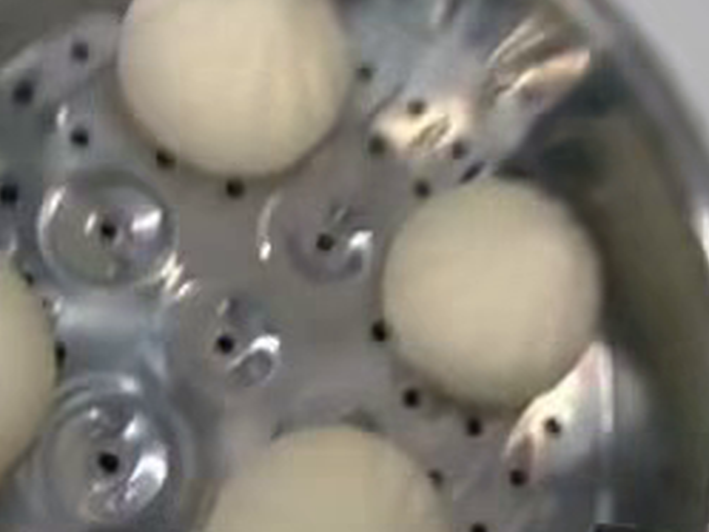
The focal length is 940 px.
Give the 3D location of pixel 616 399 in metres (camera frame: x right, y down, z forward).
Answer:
(0.085, 0.044, 0.301)

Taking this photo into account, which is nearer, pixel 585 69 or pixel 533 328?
pixel 533 328

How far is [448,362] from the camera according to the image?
0.271m

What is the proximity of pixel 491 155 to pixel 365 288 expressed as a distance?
0.069 meters

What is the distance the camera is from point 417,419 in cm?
29.3

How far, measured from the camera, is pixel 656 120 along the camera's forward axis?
298 millimetres

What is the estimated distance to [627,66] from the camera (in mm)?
305

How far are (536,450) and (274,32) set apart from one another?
0.153 m

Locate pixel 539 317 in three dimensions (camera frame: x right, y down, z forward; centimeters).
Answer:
(5.3, 1.5, 26.5)

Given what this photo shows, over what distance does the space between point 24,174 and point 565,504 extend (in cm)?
19.9

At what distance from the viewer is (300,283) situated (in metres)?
0.298

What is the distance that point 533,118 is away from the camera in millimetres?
326

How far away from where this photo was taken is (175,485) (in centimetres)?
26.8

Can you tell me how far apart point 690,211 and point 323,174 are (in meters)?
0.116

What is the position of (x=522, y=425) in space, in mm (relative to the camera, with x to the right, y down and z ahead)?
(55, 52, 301)

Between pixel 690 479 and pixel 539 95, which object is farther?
pixel 539 95

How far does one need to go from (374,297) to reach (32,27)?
142 millimetres

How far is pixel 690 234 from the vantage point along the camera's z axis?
285 mm

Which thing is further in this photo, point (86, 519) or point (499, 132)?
point (499, 132)

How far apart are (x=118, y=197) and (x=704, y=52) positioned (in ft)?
1.253

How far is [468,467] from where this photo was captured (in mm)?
291
